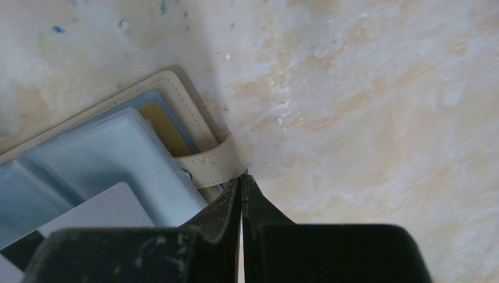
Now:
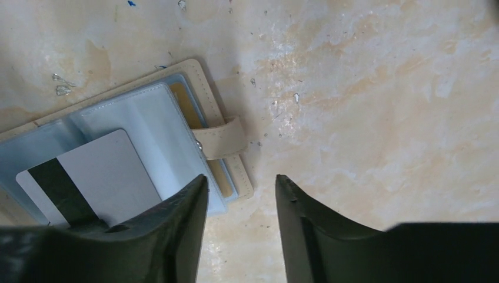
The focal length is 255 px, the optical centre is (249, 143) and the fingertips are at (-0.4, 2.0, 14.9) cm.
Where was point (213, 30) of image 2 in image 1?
[169, 53]
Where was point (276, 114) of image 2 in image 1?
[258, 142]
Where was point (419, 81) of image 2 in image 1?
[423, 90]
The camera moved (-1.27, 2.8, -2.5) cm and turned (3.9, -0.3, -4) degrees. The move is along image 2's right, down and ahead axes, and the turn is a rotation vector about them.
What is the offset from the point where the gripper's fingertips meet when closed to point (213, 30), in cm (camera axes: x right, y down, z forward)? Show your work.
In image 1: (169, 53)
Lens distortion: small
Corrected for the turn = (169, 53) rotated by (-3.9, 0.3, 4) degrees = (178, 67)
Shift in y = 67 - 30 = 37 px
Pixels from centre = 67 - 143 = -76 px
Depth = (focal length * move down - pixels from centre * move ahead) / shift = (255 * 2.8 - (-76) * (-2.5)) / 37 = (714 - 190) / 37 = 524 / 37 = 14.2 cm
Right of the camera = (x - centre x) * depth / focal length = (213 - 249) * 14.2 / 255 = -2.0 cm
Down from the camera = (y - centre y) * depth / focal length = (30 - 143) * 14.2 / 255 = -6.3 cm
Offset = (right, down, depth) - fingertips = (-2.0, -6.3, 14.2) - (-0.4, 2.0, 14.9) = (-1.6, -8.3, -0.7) cm
Between the fingers? no
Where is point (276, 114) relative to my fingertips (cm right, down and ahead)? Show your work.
In image 1: (258, 142)
Lens distortion: small
Corrected for the turn = (258, 142) rotated by (-3.9, 0.3, 4) degrees = (259, 160)
Shift in y = 160 - 114 = 46 px
Pixels from centre = 160 - 143 = 17 px
Depth = (focal length * move down - pixels from centre * move ahead) / shift = (255 * 2.8 - 17 * (-2.5)) / 46 = (714 - (-42.5)) / 46 = 756.5 / 46 = 16.4 cm
Right of the camera = (x - centre x) * depth / focal length = (276 - 249) * 16.4 / 255 = 1.7 cm
Down from the camera = (y - centre y) * depth / focal length = (114 - 143) * 16.4 / 255 = -1.9 cm
Offset = (right, down, depth) - fingertips = (1.7, -1.9, 16.4) - (-0.4, 2.0, 14.9) = (2.1, -3.9, 1.5) cm
Between the fingers? no
